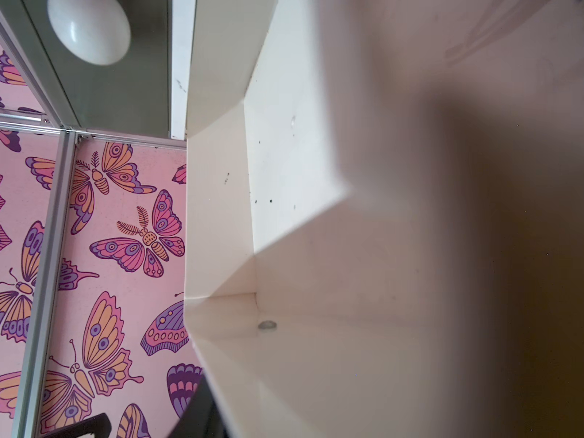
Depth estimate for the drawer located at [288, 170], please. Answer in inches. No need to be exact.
6 inches
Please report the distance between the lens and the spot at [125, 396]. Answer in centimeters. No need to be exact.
50 centimeters
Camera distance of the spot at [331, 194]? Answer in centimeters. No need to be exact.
11 centimeters
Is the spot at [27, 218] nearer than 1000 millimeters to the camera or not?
Yep
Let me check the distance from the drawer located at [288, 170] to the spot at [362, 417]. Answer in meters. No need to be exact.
0.11 meters
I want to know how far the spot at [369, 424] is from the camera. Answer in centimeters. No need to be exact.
6 centimeters
